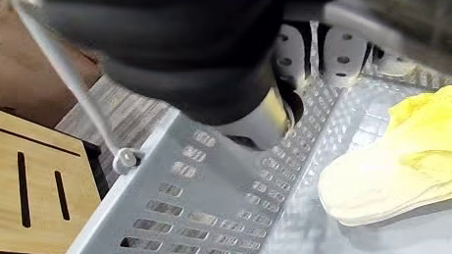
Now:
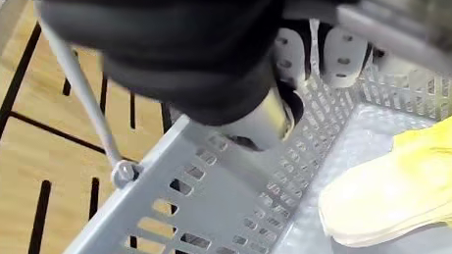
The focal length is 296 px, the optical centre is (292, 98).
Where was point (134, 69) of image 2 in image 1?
on the gripper
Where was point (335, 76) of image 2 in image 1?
on the gripper
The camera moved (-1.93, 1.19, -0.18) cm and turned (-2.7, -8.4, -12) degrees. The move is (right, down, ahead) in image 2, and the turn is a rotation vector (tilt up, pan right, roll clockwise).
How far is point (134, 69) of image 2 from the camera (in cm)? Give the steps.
In image 1: it moves with the camera, so can't triangulate
Depth ≈ 6.4 cm
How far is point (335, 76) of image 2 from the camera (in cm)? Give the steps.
In image 1: it moves with the camera, so can't triangulate
Depth ≈ 10.8 cm
